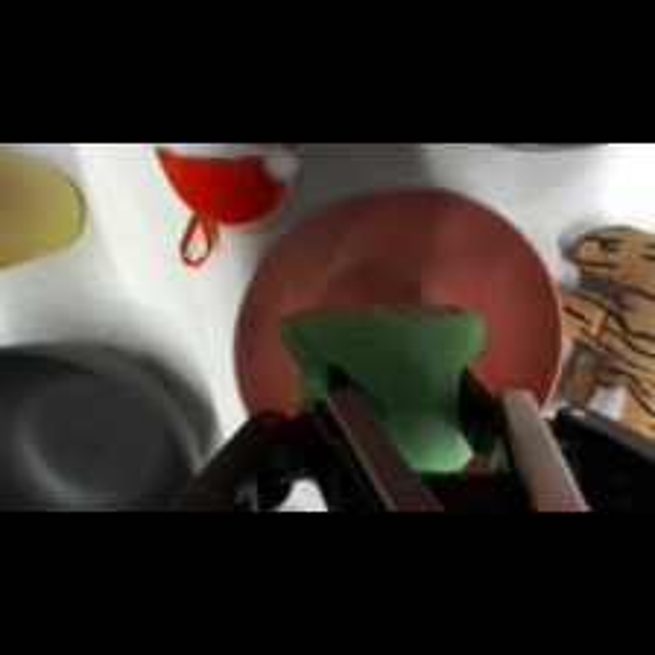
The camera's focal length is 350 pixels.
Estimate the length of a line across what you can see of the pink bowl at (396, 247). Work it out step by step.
Real span ≈ 16.0 cm
Opposite edges: (244, 304), (557, 293)
Span in the image = √((557 − 244)² + (304 − 293)²) = 313 px
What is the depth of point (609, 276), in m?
0.208
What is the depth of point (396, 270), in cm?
23.1
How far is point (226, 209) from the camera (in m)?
0.175
